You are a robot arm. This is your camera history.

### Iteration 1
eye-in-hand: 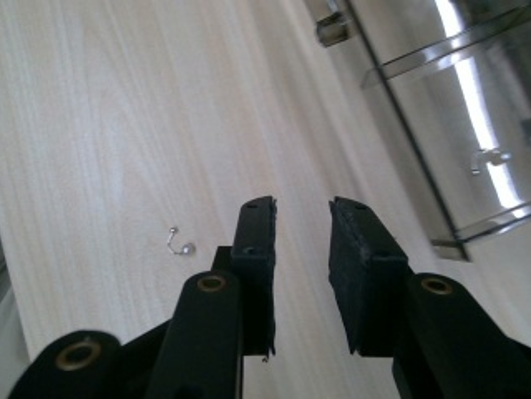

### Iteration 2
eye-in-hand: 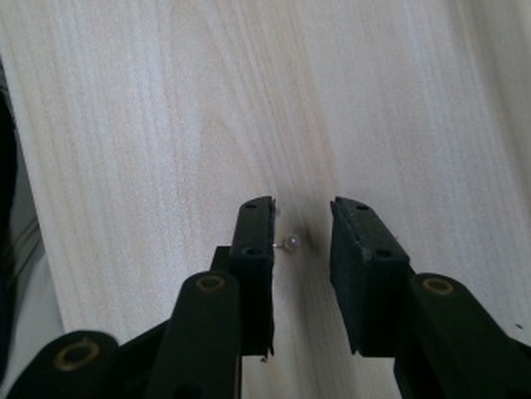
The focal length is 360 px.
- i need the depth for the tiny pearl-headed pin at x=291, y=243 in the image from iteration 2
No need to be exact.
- 0.12 m
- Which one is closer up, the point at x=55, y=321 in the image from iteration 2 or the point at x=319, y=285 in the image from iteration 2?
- the point at x=319, y=285 in the image from iteration 2
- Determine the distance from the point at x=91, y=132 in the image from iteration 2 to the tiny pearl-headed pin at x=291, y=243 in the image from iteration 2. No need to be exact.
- 0.08 m
